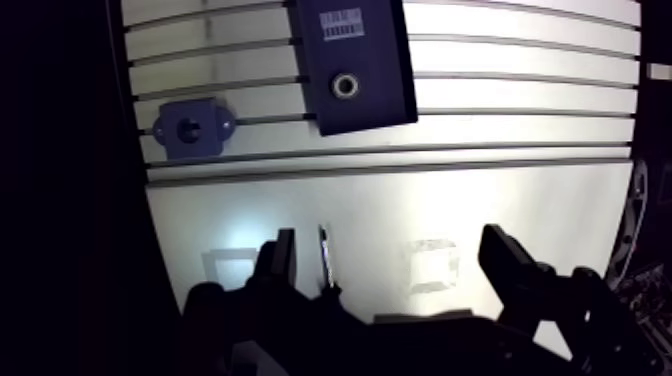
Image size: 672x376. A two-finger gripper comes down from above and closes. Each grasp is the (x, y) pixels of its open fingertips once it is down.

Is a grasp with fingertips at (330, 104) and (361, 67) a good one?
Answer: Yes

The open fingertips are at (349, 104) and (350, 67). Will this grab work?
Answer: Yes

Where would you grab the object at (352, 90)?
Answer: [[322, 86], [366, 85]]

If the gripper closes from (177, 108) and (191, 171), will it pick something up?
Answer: No

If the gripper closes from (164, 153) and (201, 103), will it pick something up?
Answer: No

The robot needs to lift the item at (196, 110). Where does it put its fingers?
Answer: [[191, 94], [197, 160]]

